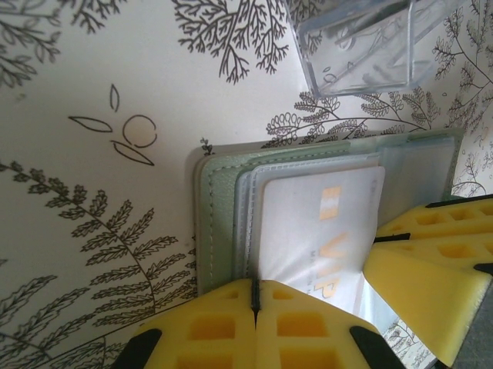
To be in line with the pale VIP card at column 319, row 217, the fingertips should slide 2.1 centimetres to the right.
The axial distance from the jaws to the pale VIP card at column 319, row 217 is 1.5 centimetres.
